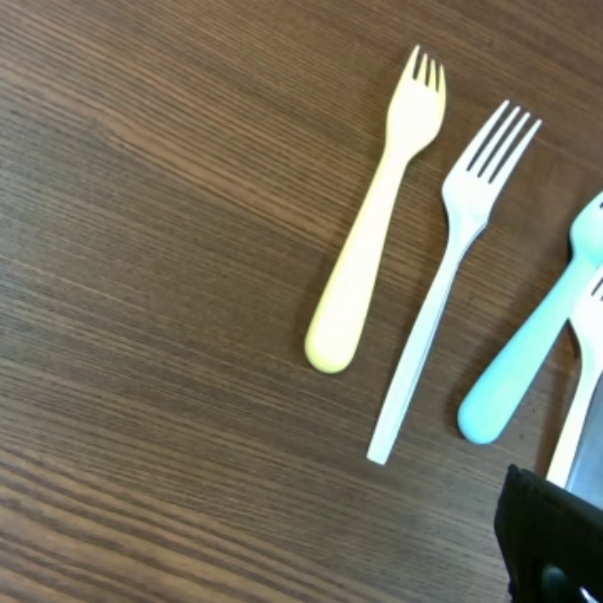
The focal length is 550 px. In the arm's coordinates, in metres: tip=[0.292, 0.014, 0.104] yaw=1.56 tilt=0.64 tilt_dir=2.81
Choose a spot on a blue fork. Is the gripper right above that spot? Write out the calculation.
Blue fork: pixel (541, 335)
Spot straight below the gripper: (167, 434)
Offset right in the picture ≈ 0.170 m
Offset up in the picture ≈ 0.042 m
Picture right, in the arm's axes = (cos(yaw), sin(yaw)) = (cos(1.56), sin(1.56)) = (0.011, 1.000)
Picture up, in the arm's axes = (-sin(yaw), cos(yaw)) = (-1.000, 0.011)
Move = offset right * picture right + offset up * picture up = 0.170 * (0.011, 1.000) + 0.042 * (-1.000, 0.011) = (-0.040, 0.170) m
Goal = tip + move = (0.292, 0.014) + (-0.040, 0.170) = (0.252, 0.184) m
Distance to move = sqrt((-0.040)^2 + 0.170^2) = 0.175 m
Lined up (within 0.02 m)? 0.175 >= 0.02, so no
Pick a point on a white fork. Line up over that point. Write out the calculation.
White fork: pixel (446, 272)
Spot straight below the gripper: (167, 434)
Offset right in the picture ≈ 0.123 m
Offset up in the picture ≈ 0.069 m
Picture right, in the arm's axes = (cos(yaw), sin(yaw)) = (cos(1.56), sin(1.56)) = (0.011, 1.000)
Picture up, in the arm's axes = (-sin(yaw), cos(yaw)) = (-1.000, 0.011)
Move = offset right * picture right + offset up * picture up = 0.123 * (0.011, 1.000) + 0.069 * (-1.000, 0.011) = (-0.068, 0.124) m
Goal = tip + move = (0.292, 0.014) + (-0.068, 0.124) = (0.224, 0.138) m
Distance to move = sqrt((-0.068)^2 + 0.124^2) = 0.141 m
Lined up to begin with (within 0.02 m)? 0.141 >= 0.02, so no
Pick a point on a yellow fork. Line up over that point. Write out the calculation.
Yellow fork: pixel (369, 218)
Spot straight below the gripper: (167, 434)
Offset right in the picture ≈ 0.084 m
Offset up in the picture ≈ 0.091 m
Picture right, in the arm's axes = (cos(yaw), sin(yaw)) = (cos(1.56), sin(1.56)) = (0.011, 1.000)
Picture up, in the arm's axes = (-sin(yaw), cos(yaw)) = (-1.000, 0.011)
Move = offset right * picture right + offset up * picture up = 0.084 * (0.011, 1.000) + 0.091 * (-1.000, 0.011) = (-0.090, 0.085) m
Goal = tip + move = (0.292, 0.014) + (-0.090, 0.085) = (0.202, 0.099) m
Distance to move = sqrt((-0.090)^2 + 0.085^2) = 0.124 m
Lined up to begin with (within 0.02 m)? 0.124 >= 0.02, so no
